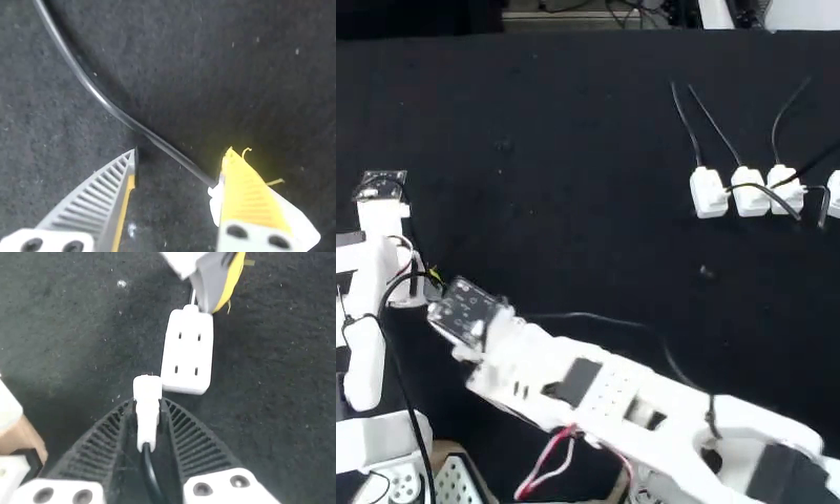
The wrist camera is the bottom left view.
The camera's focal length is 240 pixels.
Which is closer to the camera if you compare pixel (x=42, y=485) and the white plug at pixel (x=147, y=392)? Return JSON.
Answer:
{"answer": "pixel (x=42, y=485)"}
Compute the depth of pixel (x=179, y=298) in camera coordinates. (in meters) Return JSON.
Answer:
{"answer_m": 0.171}
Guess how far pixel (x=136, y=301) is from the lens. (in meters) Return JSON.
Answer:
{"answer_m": 0.170}
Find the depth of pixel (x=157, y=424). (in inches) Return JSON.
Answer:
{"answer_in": 4.7}
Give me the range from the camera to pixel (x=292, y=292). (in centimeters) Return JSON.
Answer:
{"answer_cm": 17.2}
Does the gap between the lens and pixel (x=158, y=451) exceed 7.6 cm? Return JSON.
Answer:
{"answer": true}
